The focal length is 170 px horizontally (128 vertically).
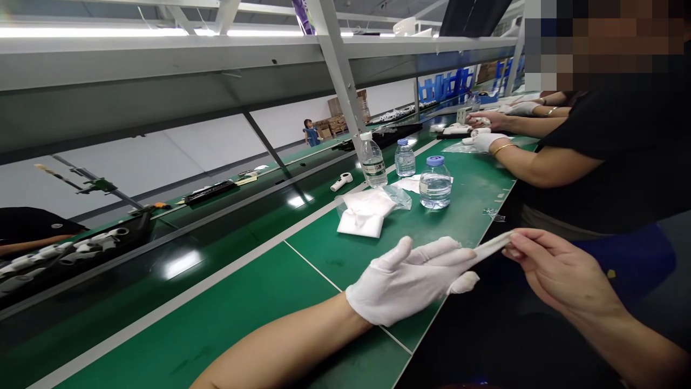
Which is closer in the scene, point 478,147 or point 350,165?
point 478,147

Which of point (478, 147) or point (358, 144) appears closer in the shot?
point (358, 144)

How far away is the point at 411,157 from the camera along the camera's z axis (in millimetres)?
571

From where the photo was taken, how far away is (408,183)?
555 millimetres

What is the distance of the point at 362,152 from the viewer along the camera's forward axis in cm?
51.5

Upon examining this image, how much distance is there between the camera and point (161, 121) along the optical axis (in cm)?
72.3

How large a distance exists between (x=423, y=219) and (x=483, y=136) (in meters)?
0.470

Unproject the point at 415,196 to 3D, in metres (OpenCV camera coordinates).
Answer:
(0.210, 0.005, 0.477)

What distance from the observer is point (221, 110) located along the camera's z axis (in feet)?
2.900

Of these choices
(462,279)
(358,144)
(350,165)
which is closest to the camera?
(462,279)

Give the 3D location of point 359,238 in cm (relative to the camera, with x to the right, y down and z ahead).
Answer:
(4.4, 13.4, 38.8)

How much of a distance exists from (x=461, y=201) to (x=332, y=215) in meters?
0.337

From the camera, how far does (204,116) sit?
85.6 cm

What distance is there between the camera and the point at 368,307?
185 mm

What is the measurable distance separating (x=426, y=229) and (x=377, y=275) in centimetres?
23.4

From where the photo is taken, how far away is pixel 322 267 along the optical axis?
1.122 ft

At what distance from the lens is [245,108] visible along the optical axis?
0.941 meters

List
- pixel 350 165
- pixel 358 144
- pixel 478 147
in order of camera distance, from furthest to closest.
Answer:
pixel 350 165
pixel 478 147
pixel 358 144

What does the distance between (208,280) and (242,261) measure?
2.99 inches

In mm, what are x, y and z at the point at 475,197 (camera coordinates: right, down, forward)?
(336, 9, 419)

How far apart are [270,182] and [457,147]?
1.061 meters

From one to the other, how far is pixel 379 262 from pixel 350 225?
200 mm
